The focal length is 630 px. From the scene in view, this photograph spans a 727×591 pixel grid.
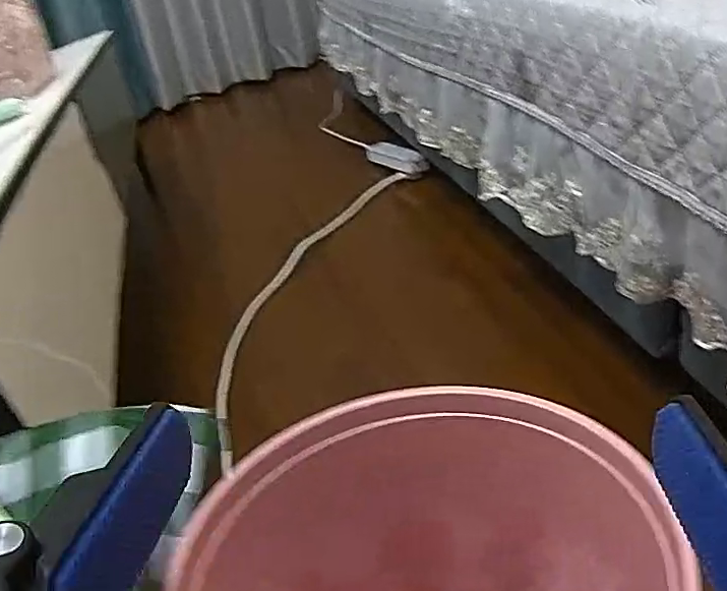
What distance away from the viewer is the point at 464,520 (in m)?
0.390

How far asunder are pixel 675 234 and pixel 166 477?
492 mm

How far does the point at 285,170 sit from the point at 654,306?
3.196 ft

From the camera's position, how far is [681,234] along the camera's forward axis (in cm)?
47.9

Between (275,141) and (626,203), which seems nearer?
(626,203)

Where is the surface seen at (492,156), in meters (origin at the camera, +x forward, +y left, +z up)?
(0.746, -0.158, 0.171)

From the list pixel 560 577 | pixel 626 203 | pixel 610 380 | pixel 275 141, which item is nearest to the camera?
pixel 560 577

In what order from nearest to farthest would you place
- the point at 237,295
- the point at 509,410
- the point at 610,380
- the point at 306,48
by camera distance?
the point at 509,410 < the point at 610,380 < the point at 237,295 < the point at 306,48

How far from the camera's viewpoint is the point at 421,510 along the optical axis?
38.8 centimetres

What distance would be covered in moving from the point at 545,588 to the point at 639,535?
141mm

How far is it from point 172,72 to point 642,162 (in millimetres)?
1877

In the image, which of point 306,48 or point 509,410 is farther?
point 306,48

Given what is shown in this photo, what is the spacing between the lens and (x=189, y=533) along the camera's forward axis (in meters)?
0.303

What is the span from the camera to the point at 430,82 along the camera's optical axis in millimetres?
911

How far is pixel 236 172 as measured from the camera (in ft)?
4.748

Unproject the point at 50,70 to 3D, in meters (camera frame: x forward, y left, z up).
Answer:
(0.799, 0.471, 0.319)

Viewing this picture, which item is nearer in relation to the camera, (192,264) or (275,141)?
(192,264)

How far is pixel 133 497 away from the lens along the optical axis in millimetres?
92

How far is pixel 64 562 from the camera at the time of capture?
73mm

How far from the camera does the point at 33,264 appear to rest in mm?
463

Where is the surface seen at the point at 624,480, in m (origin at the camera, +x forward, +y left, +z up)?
(0.284, -0.128, -0.095)

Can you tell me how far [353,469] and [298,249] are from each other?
2.425 feet

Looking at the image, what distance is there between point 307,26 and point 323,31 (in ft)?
1.955
